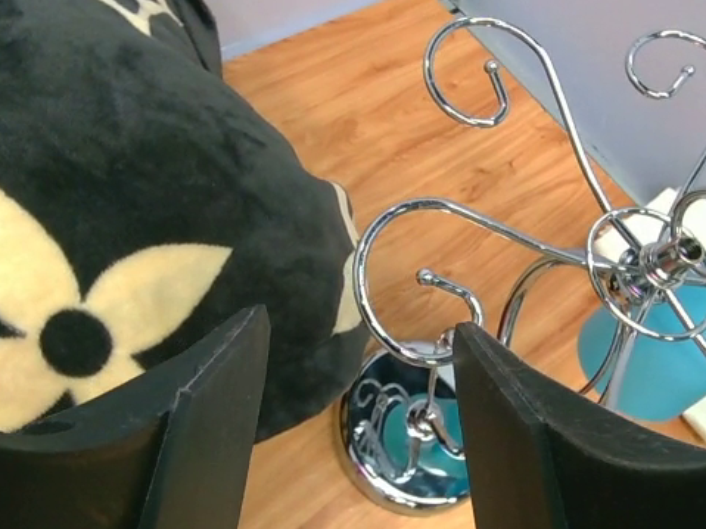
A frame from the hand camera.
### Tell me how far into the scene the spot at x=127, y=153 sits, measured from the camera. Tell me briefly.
The spot at x=127, y=153 sits about 292 millimeters away.

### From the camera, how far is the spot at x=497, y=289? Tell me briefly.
Approximately 583 millimeters.

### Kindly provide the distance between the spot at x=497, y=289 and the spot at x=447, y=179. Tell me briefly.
Straight line: 136 millimeters.

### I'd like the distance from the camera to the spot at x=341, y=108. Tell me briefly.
It's roughly 644 millimeters from the lens.

